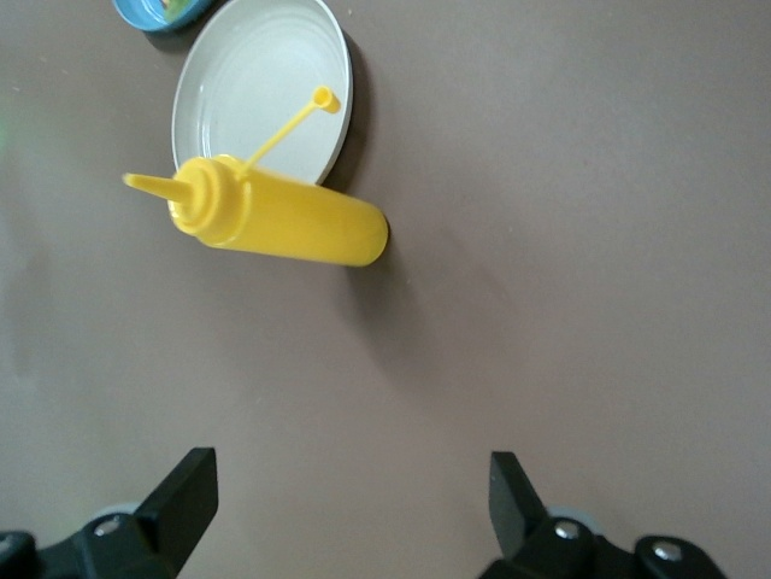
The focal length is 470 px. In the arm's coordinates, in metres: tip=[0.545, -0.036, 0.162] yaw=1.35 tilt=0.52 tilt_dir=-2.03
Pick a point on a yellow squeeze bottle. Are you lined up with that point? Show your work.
Yellow squeeze bottle: pixel (231, 204)
Where the gripper would land: (486, 383)
Gap right in the picture ≈ -0.080 m
Gap up in the picture ≈ 0.102 m
Picture right, in the arm's axes = (cos(yaw), sin(yaw)) = (cos(1.35), sin(1.35)) = (0.219, 0.976)
Picture up, in the arm's axes = (-sin(yaw), cos(yaw)) = (-0.976, 0.219)
Move = gap right × picture right + gap up × picture up = -0.080 × (0.219, 0.976) + 0.102 × (-0.976, 0.219) = (-0.117, -0.056) m
New position = tip + move = (0.545, -0.036) + (-0.117, -0.056) = (0.428, -0.092) m
Distance to move = √((-0.117)² + (-0.056)²) = 0.130 m
Lined up (within 0.02 m)? 0.130 ≥ 0.02, so no
